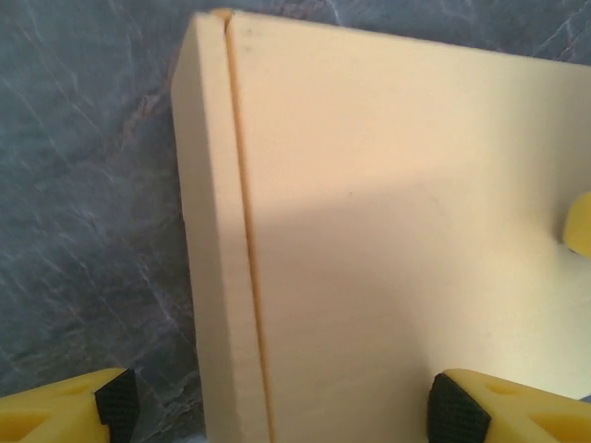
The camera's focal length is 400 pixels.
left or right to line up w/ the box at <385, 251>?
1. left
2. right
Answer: 2. right
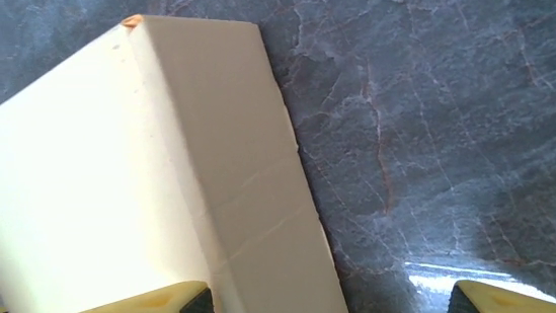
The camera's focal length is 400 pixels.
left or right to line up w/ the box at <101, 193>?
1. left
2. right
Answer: 1. left
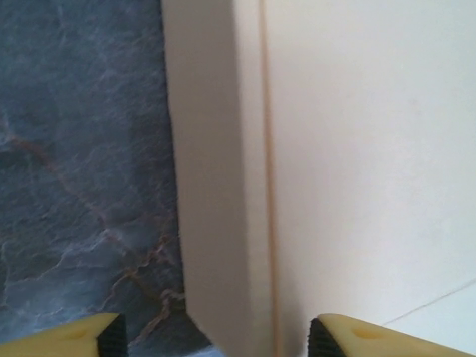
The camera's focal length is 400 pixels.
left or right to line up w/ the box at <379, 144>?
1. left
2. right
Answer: 2. right
